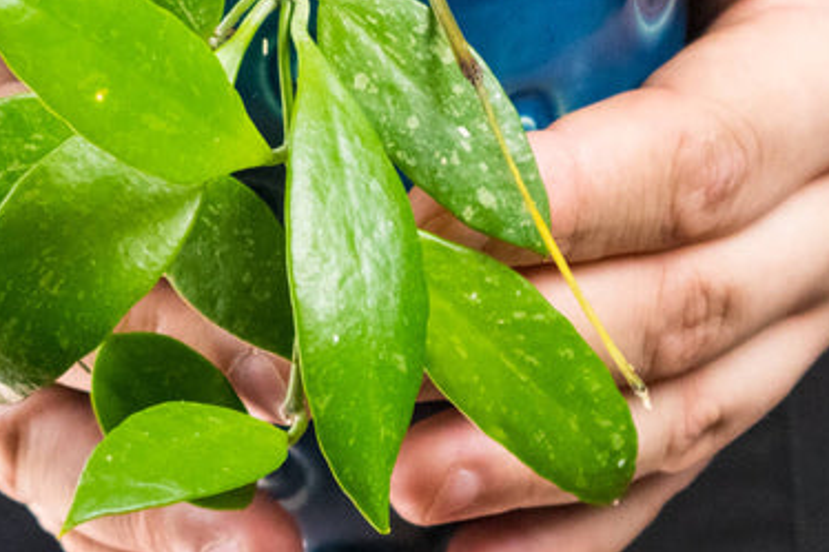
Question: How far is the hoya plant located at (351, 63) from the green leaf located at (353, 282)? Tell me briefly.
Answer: Best guess: 0.038 m.

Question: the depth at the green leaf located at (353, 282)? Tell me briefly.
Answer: Approximately 0.275 m.

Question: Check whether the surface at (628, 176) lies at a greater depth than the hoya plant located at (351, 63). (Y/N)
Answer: Y

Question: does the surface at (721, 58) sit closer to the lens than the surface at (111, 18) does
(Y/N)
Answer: N

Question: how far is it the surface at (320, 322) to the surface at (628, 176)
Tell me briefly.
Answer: approx 0.103 m

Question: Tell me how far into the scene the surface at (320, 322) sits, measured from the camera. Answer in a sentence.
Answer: I'd estimate 0.271 m.

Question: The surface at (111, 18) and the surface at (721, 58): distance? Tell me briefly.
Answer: Looks like 0.158 m.

